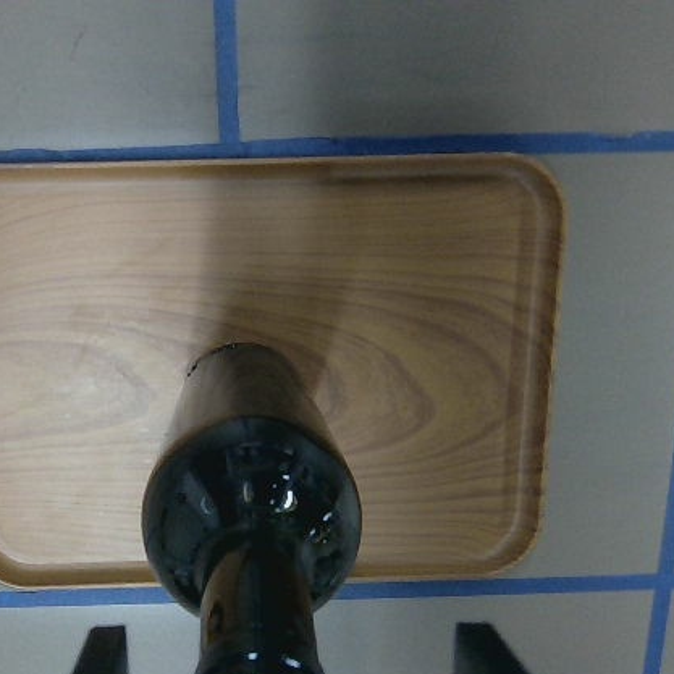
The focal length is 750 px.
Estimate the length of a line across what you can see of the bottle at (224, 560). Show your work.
Actual span: about 6.4 cm
Opposite edges: (149, 560), (353, 560)
Span in pixels = 353 - 149 = 204 px
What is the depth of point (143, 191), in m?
0.37
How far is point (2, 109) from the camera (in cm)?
35.7
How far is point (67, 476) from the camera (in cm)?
40.2
